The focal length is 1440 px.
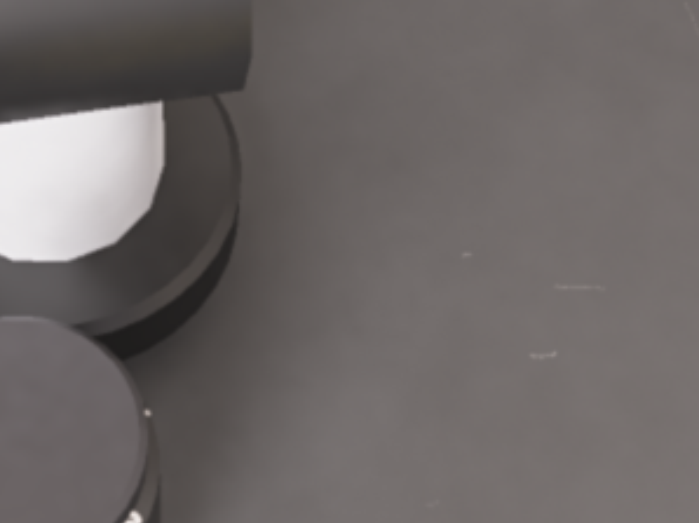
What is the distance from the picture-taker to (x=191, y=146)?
1.729ft

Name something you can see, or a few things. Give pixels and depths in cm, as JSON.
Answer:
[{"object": "jar", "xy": [26, 507], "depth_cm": 34.2}]

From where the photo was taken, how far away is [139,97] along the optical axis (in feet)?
1.345

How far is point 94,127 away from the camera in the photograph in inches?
17.26

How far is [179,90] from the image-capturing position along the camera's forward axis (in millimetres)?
411

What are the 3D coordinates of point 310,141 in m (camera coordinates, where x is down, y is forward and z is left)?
(-0.048, 0.575, 0.015)

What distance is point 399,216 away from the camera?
0.563 metres

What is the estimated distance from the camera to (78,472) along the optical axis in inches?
13.70

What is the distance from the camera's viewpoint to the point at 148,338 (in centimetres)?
51.2

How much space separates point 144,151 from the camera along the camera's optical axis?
477mm
